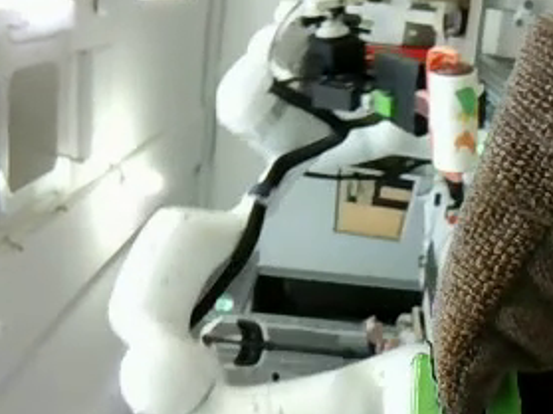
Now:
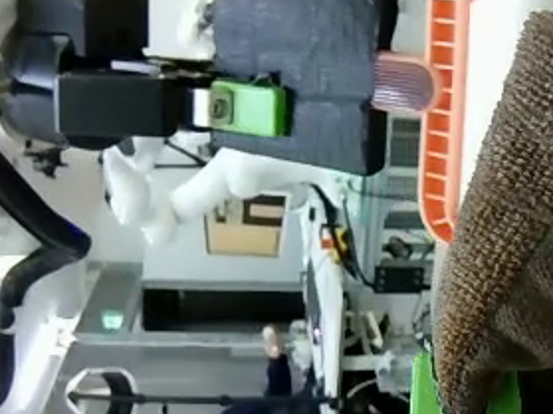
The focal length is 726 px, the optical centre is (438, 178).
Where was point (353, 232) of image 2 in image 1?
hidden
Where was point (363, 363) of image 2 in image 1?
hidden
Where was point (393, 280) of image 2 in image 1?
hidden
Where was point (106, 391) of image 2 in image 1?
[237, 336]
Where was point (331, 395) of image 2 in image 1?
hidden
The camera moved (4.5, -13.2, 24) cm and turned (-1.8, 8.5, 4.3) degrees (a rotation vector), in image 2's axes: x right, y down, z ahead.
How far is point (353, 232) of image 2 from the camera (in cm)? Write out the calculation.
Same point in image 1: hidden, so can't triangulate
Depth ≈ 212.1 cm
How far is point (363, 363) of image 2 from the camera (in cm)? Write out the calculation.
Same point in image 1: hidden, so can't triangulate
Depth ≈ 227.7 cm
